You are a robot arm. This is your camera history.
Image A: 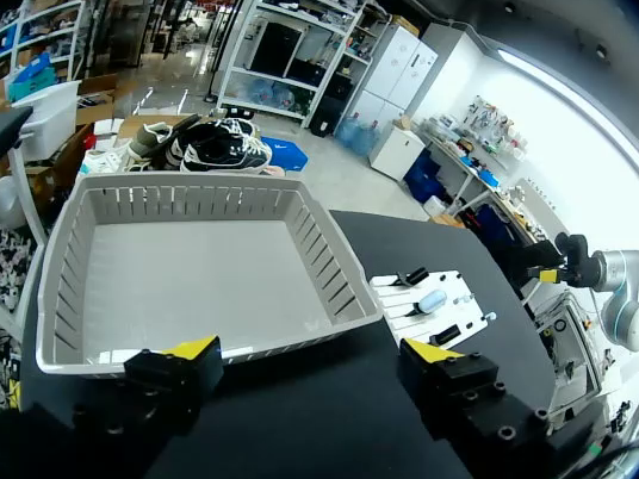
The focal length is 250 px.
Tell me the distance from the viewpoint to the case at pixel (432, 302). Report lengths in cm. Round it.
36 centimetres
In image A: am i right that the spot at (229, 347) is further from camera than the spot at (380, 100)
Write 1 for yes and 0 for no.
0
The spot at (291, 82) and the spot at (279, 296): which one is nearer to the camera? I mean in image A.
the spot at (279, 296)
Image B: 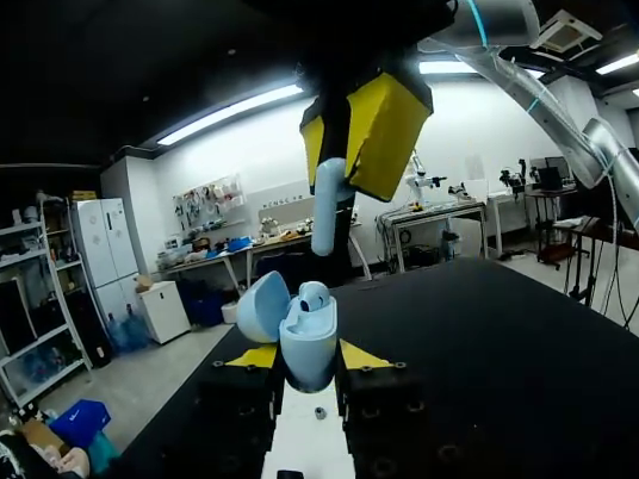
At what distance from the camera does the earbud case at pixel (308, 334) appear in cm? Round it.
9 centimetres
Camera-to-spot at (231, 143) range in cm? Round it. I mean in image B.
315 centimetres
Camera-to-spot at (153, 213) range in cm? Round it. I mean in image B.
317 centimetres
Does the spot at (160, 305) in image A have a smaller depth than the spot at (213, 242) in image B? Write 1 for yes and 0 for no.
1
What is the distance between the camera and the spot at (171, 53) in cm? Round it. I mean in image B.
200 centimetres
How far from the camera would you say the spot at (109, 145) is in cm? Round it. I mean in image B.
267 centimetres
